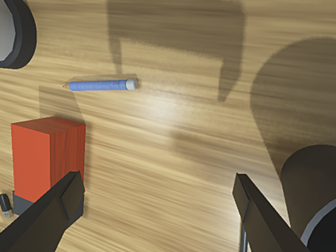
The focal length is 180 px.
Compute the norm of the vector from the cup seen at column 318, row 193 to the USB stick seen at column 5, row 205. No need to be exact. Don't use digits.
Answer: Forty centimetres
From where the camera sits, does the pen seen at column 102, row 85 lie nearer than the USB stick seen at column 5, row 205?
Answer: Yes
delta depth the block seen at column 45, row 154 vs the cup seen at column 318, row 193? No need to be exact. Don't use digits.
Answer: Nine centimetres
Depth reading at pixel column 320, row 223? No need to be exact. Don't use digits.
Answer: Fifteen centimetres
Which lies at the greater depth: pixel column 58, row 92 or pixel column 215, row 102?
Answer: Pixel column 58, row 92
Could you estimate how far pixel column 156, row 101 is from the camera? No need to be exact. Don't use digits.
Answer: Nineteen centimetres
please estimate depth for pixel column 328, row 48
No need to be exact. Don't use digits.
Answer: Fourteen centimetres
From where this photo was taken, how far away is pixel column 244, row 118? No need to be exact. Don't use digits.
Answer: Seventeen centimetres
